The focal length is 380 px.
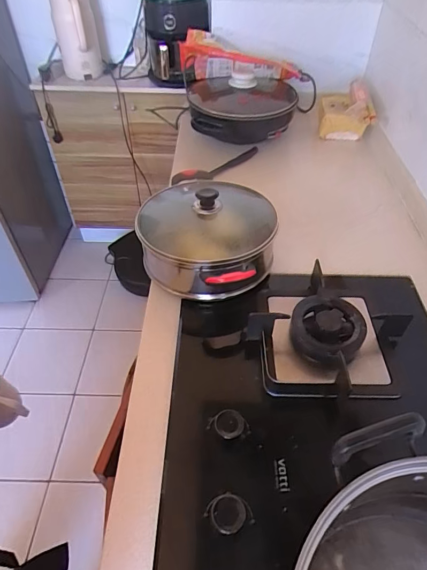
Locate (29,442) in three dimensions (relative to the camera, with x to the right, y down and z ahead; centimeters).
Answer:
(-63.5, 54.1, 131.7)

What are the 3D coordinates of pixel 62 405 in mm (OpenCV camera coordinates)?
(-558, 447, 1417)

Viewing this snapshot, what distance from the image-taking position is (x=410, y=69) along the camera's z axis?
0.990m

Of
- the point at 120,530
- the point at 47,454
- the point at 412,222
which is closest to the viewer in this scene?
the point at 120,530

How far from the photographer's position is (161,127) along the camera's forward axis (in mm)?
1576

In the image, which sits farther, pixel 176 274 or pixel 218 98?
pixel 218 98

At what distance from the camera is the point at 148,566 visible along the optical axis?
448 millimetres

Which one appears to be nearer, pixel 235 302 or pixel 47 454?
pixel 235 302

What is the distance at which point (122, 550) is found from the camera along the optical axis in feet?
1.504

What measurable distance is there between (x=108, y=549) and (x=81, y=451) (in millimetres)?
935

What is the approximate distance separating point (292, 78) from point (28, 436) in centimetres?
145.6

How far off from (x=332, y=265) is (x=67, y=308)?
1.323m

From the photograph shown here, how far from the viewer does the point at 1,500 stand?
1199 millimetres

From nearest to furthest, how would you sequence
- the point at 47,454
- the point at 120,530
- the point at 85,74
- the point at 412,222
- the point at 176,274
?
1. the point at 120,530
2. the point at 176,274
3. the point at 412,222
4. the point at 47,454
5. the point at 85,74

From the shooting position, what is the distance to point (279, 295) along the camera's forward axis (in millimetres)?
712

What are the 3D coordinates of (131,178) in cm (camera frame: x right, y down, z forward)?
(-39.1, -50.5, 182.0)

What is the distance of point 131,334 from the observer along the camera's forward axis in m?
1.655

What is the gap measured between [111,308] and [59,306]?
0.273m

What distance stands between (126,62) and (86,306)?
1.161 m

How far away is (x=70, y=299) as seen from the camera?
6.076 feet

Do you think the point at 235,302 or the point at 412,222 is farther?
the point at 412,222

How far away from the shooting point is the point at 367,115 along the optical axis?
3.410ft

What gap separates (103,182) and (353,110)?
123.0cm
